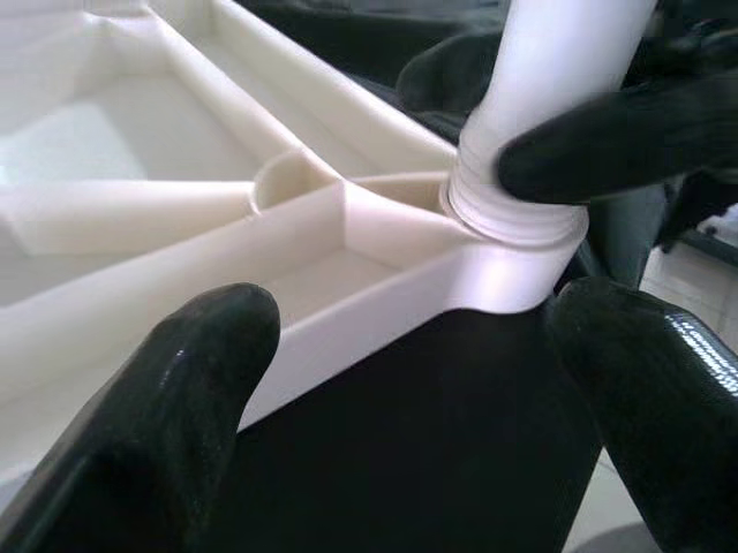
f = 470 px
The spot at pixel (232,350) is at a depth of 7.9 centimeters.
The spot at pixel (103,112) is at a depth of 27.1 centimeters.
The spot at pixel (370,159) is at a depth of 24.5 centimeters.
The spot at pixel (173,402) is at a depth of 6.2 centimeters.
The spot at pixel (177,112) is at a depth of 27.2 centimeters.
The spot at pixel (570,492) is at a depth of 14.4 centimeters.
